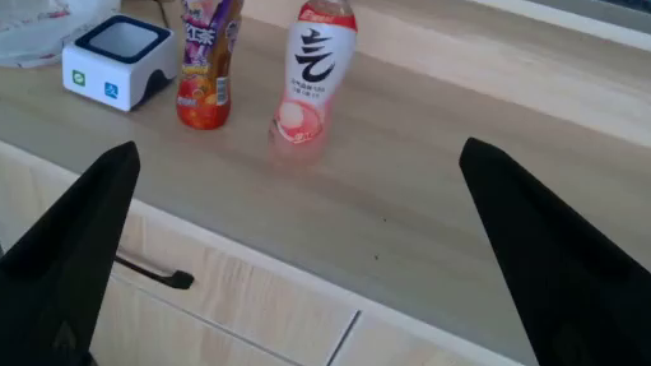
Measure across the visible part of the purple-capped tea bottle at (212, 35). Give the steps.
Real size ≈ 5.4 cm
Edge pixels: (185, 34), (237, 36)
Apparent size = √((237 − 185)² + (36 − 34)²) = 52 px
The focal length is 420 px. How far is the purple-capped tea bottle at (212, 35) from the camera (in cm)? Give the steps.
Depth = focal length × real size / apparent size = 420 × 5.4 / 52 = 43.6 cm
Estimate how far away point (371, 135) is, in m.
0.555
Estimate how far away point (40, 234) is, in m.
0.082
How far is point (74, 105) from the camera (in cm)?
50.3
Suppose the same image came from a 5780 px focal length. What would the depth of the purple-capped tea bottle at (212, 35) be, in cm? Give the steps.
Depth = focal length × real size / apparent size = 5780 × 5.4 / 52 = 600.2 cm
